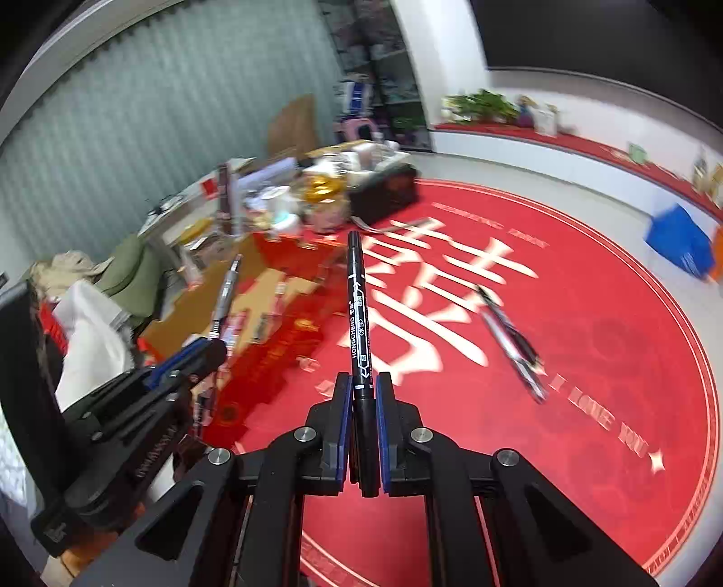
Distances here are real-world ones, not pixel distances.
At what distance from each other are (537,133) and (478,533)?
1.941 metres

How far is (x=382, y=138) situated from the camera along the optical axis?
2.227 meters

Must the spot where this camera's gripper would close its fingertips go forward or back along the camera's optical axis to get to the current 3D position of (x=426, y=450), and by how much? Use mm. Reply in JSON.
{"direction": "back", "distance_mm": 58}

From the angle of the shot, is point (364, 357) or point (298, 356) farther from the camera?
point (298, 356)

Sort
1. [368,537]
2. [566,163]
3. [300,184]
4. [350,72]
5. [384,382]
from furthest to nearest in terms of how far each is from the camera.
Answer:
[350,72]
[566,163]
[300,184]
[368,537]
[384,382]

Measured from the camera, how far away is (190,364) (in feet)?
0.491

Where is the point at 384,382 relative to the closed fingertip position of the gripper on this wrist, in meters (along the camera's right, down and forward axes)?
(0.007, -0.007, -0.020)

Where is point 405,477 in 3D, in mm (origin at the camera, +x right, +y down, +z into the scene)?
(11, 45, 64)

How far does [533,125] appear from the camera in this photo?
127.4cm

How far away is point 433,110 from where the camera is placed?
1696mm

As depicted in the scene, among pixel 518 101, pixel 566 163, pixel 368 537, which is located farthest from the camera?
pixel 518 101

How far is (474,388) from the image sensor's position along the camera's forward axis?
0.864ft

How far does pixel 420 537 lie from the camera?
176 millimetres

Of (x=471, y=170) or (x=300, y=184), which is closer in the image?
(x=300, y=184)

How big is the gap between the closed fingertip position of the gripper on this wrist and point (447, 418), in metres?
0.162

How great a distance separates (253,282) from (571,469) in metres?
0.573

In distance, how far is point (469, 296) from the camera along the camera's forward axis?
351mm

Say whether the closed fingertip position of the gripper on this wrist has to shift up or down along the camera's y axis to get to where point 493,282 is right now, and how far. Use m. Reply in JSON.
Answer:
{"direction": "up", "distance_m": 0.074}

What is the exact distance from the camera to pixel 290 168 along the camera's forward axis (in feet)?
2.074

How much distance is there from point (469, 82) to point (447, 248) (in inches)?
78.38

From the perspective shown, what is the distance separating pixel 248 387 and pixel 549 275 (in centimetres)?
41.8

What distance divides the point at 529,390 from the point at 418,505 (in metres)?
0.156

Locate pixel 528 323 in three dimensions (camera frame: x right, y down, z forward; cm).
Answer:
(19.8, 1.7, 29.4)

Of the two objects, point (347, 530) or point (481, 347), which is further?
point (481, 347)

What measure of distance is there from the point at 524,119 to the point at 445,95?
2.311ft

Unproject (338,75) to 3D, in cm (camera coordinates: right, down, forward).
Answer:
(-24.6, -226.0, 198.4)

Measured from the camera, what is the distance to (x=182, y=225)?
1.224 meters
